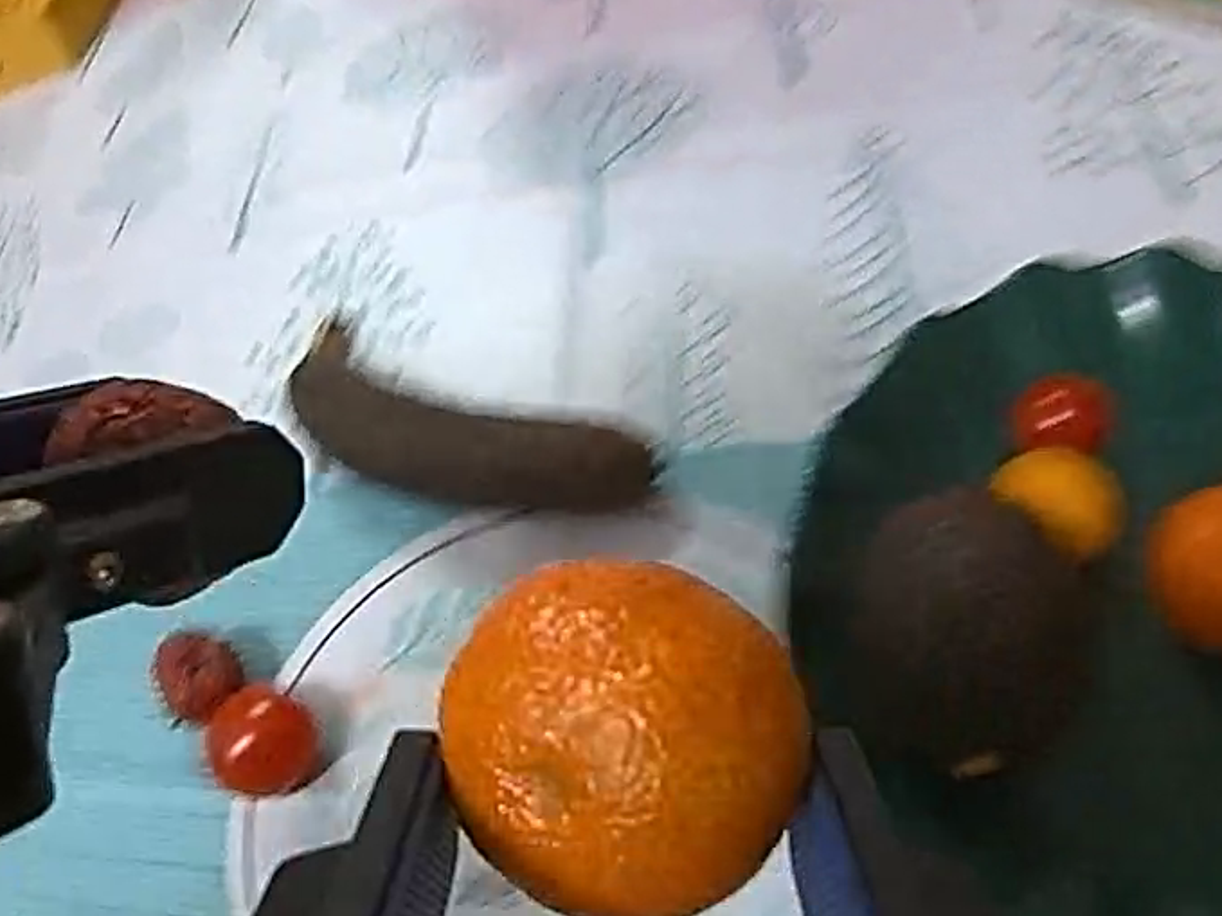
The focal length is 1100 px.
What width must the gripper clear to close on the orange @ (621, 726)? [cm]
3.8
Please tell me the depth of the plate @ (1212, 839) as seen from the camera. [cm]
24.0
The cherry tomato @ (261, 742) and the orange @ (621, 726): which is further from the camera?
cherry tomato
